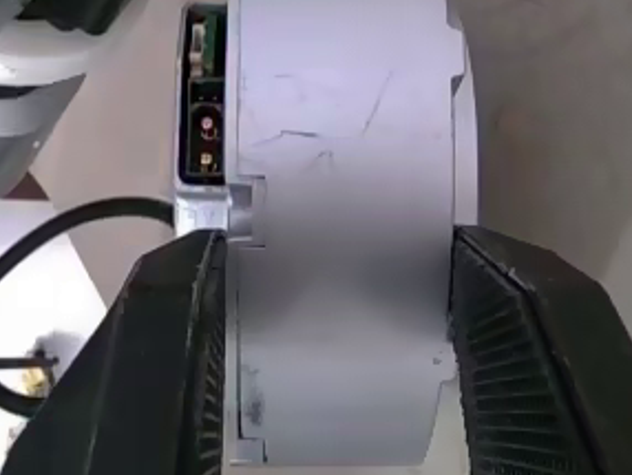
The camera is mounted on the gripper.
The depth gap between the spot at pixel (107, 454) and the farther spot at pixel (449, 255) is 1.3in.
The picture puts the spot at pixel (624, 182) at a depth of 5.3in.
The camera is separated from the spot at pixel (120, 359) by 2.8in.
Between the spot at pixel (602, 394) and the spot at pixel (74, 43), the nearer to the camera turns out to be the spot at pixel (602, 394).
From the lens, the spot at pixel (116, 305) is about 3.0in away.
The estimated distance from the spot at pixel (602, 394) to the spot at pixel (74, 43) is 4.6in.
